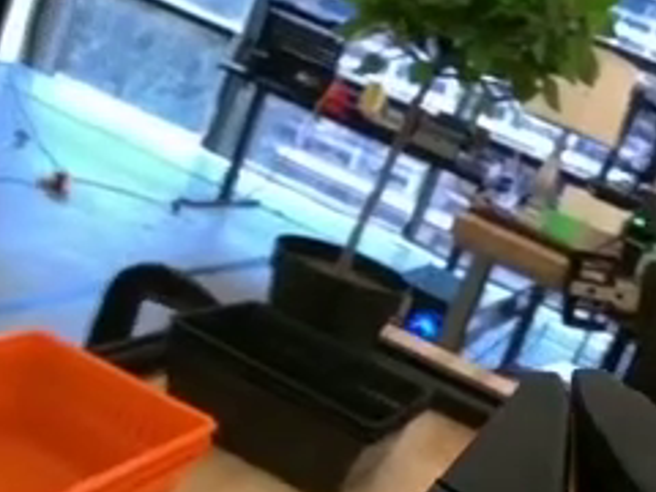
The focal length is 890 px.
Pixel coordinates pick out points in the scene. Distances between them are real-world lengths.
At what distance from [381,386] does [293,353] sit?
2.83 inches

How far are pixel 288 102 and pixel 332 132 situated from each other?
28.2 cm

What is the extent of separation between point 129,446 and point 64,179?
410.6 cm

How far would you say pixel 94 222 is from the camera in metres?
3.968

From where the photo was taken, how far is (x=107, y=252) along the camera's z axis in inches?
143.69

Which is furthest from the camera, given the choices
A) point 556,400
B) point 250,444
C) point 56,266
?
point 56,266

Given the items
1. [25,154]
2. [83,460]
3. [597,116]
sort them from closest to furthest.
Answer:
[83,460]
[597,116]
[25,154]

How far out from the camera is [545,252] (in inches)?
82.62

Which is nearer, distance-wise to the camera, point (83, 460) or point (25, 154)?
point (83, 460)

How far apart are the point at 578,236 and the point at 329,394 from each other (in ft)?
6.089

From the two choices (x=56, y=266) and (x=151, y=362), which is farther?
(x=56, y=266)

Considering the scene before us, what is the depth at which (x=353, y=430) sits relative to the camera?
1.785ft

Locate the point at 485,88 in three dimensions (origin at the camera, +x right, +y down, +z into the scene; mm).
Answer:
(128, -127, 710)

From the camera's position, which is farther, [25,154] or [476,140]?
[25,154]

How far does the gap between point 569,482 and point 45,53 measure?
5.858 m

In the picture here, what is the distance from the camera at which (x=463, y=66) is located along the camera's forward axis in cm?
66.4

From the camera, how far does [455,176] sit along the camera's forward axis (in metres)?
4.017

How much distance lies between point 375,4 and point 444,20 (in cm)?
5.7

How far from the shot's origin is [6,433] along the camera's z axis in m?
0.467

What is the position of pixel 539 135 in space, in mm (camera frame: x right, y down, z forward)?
(885, -462, 3612)

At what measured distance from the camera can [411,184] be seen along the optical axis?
162.44 inches

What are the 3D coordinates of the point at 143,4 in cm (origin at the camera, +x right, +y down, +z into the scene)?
(-102.3, -138.1, 533.0)

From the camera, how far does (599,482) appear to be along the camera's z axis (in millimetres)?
82
